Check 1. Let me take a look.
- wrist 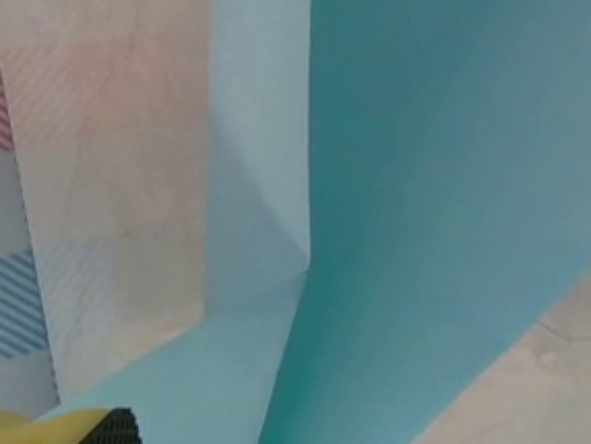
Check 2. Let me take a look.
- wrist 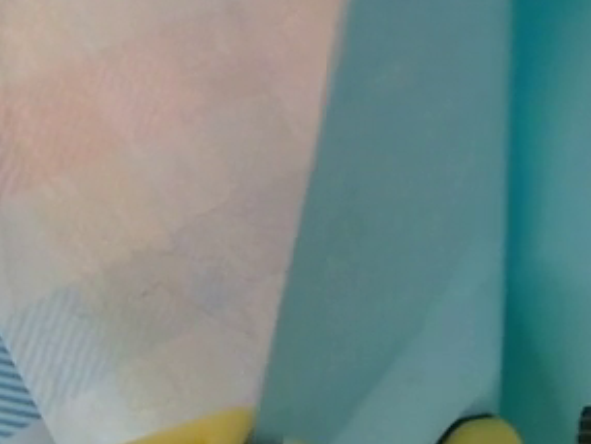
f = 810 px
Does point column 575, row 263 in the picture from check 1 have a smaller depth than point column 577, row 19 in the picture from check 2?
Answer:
No.
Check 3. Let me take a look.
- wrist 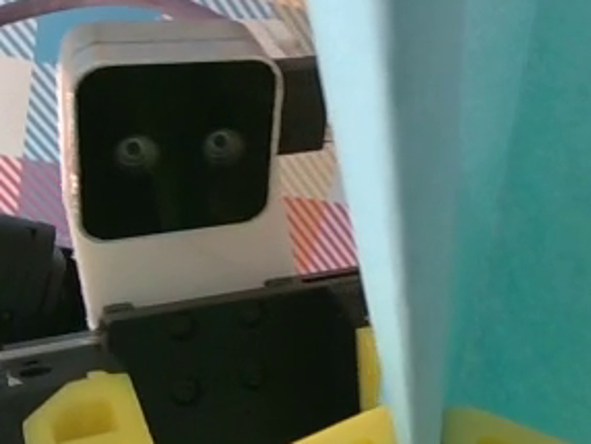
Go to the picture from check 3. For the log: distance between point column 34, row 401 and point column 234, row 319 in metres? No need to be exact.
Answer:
Around 0.05 metres.
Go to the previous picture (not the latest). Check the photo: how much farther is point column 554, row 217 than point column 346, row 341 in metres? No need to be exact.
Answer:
Around 0.04 metres.
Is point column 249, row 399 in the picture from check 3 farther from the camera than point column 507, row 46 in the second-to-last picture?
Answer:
Yes.
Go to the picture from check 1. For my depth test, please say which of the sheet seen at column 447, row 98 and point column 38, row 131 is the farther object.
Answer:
Point column 38, row 131.
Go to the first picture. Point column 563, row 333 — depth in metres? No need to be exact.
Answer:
Around 0.20 metres.
